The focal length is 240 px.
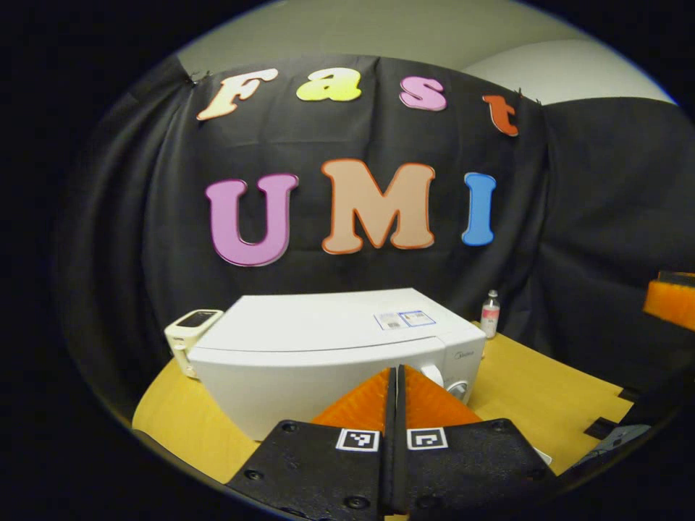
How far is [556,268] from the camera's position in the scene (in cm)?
69.2

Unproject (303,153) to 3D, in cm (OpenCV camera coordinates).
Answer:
(-14.6, -35.8, 62.0)

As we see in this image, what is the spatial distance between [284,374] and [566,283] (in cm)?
108.8

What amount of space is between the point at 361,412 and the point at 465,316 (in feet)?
2.49

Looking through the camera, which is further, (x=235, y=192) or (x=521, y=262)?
(x=521, y=262)

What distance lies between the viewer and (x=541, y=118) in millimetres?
613

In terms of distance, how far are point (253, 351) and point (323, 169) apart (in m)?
0.57

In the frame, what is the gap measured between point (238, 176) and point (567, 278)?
1316 millimetres

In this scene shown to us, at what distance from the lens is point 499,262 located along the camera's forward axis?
69.7 centimetres

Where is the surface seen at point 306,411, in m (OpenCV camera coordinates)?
(-0.062, 0.206, 0.225)

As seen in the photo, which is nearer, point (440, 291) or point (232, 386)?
point (232, 386)

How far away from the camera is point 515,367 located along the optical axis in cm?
42.6

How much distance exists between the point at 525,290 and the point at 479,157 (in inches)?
26.57

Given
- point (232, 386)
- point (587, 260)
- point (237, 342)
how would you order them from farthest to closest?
point (587, 260), point (237, 342), point (232, 386)

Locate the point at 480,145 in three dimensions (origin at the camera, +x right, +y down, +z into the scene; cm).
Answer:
(46.6, -50.1, 65.7)

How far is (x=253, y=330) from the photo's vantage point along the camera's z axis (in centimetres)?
29.2

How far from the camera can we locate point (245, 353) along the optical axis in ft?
0.75

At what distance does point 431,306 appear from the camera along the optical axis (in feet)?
1.21

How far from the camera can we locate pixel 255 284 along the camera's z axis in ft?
2.14

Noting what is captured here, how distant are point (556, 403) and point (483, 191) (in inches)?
30.19

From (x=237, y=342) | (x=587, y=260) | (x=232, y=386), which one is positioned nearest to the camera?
(x=232, y=386)

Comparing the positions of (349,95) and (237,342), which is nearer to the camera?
(237,342)

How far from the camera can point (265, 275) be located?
0.65 m
